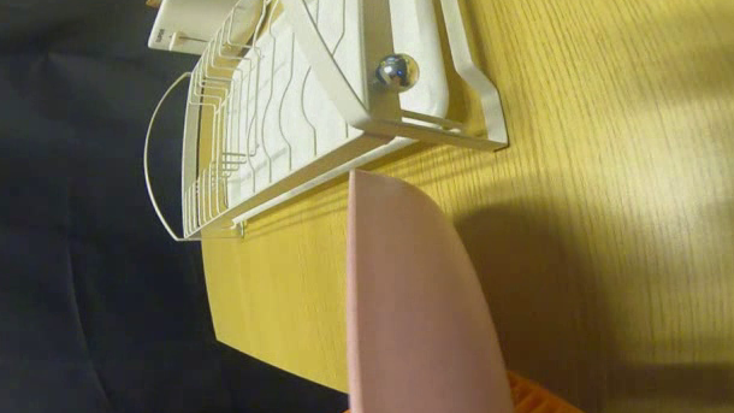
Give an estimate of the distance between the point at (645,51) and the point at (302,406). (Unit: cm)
Approximately 123.2 centimetres.
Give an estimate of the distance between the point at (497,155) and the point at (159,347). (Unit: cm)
Approximately 103.1 centimetres.
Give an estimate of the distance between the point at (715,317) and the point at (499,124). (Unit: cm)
Approximately 15.7 centimetres.
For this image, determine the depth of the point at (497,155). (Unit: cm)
Approximately 20.9 centimetres.
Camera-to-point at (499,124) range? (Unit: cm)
Approximately 20.3 centimetres.
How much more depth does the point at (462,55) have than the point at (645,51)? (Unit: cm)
Approximately 6.4 centimetres.
